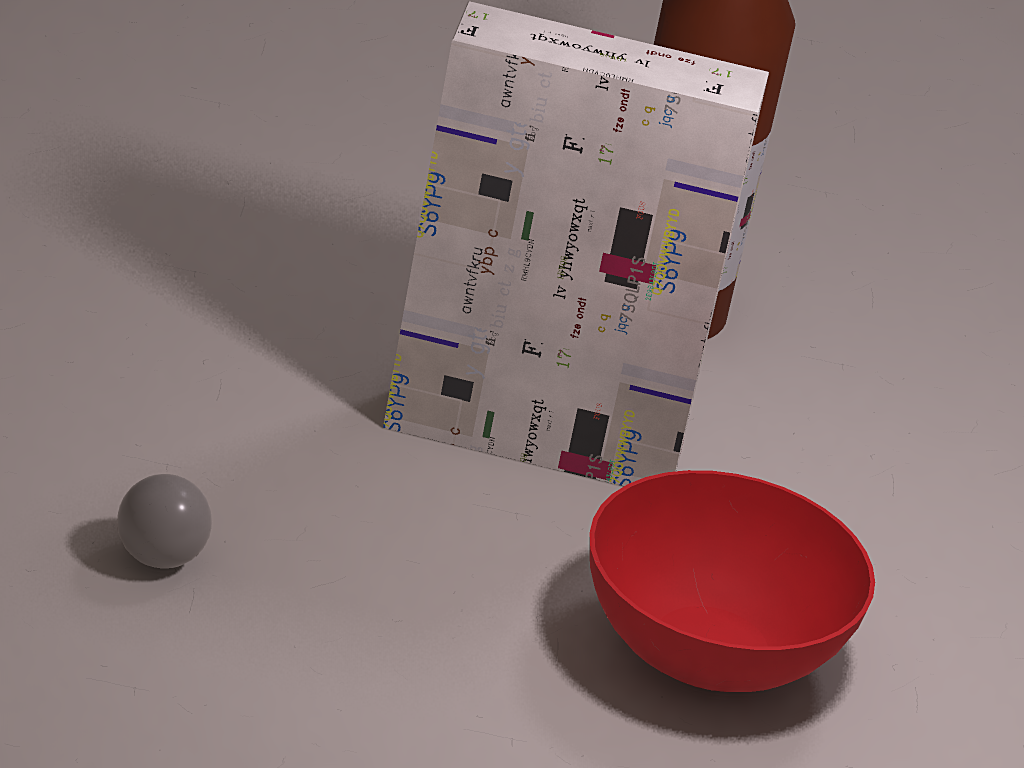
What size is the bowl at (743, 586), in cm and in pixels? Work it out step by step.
Real size ≈ 16.7 cm
Edge pixels: (589, 552), (865, 613)
Size in the image = √((865 − 589)² + (613 − 552)²) = 283 px
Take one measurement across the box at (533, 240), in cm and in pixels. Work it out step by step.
Real size ≈ 18.9 cm
Edge pixels: (421, 214), (719, 283)
Size in the image = √((719 − 421)² + (283 − 214)²) = 306 px
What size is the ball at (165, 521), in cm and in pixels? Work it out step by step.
Real size ≈ 5.6 cm
Edge pixels: (117, 521), (211, 521)
Size in the image = 211 − 117 = 94 px
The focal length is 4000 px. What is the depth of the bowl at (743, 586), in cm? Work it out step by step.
Depth = focal length × real size / size in the image = 4000 × 16.7 / 283 = 236.0 cm
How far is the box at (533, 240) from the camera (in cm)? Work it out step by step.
Depth = focal length × real size / size in the image = 4000 × 18.9 / 306 = 247.1 cm
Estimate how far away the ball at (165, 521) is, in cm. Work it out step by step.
Depth = focal length × real size / size in the image = 4000 × 5.6 / 94 = 238.3 cm
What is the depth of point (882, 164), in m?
2.938
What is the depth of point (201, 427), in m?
2.531
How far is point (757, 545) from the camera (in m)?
2.470
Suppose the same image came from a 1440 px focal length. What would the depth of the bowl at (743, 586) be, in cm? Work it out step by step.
Depth = focal length × real size / size in the image = 1440 × 16.7 / 283 = 85.0 cm
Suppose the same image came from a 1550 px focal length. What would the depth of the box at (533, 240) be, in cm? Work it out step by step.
Depth = focal length × real size / size in the image = 1550 × 18.9 / 306 = 95.7 cm
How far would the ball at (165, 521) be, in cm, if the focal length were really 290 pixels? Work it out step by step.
Depth = focal length × real size / size in the image = 290 × 5.6 / 94 = 17.3 cm
